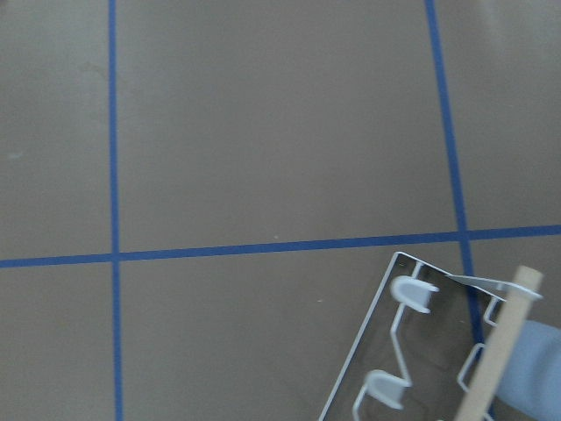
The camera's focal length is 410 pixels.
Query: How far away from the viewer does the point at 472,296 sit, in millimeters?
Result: 413mm
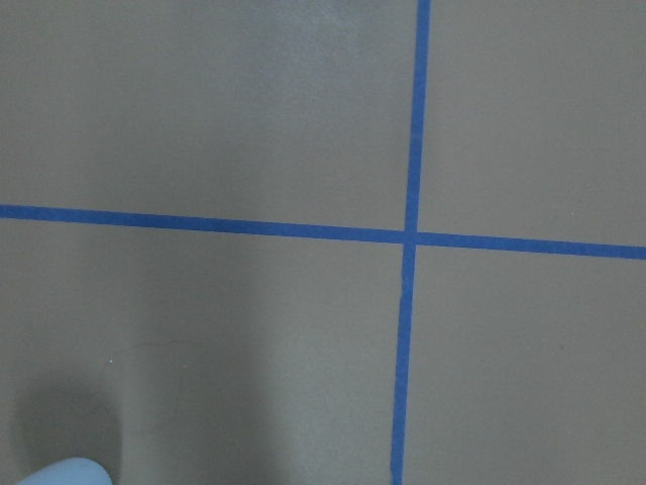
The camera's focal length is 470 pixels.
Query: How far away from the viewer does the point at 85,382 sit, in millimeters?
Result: 352mm
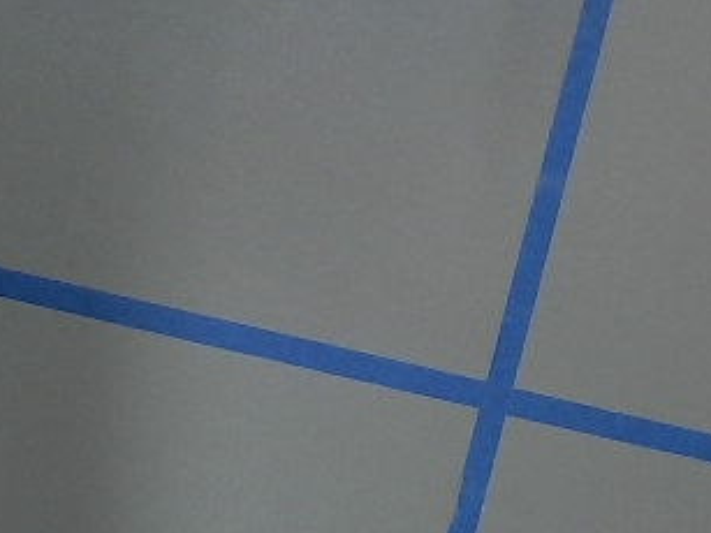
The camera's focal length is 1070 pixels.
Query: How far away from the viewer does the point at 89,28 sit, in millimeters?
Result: 362mm
